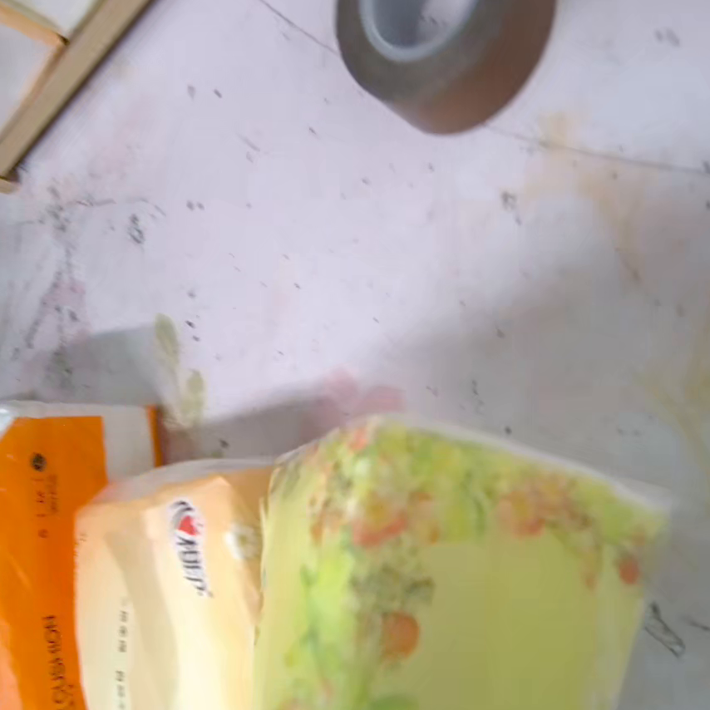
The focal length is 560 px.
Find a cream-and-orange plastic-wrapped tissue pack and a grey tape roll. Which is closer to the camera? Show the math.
Cream-and-orange plastic-wrapped tissue pack: at (170, 530), depth ~ 17.2 cm
Grey tape roll: at (446, 73), depth ~ 14.3 cm
Comparison: 14.3 < 17.2
Closer to the camera: grey tape roll
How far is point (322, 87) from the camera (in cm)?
19.6
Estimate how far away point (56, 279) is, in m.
0.294
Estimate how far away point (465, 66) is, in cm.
14.0
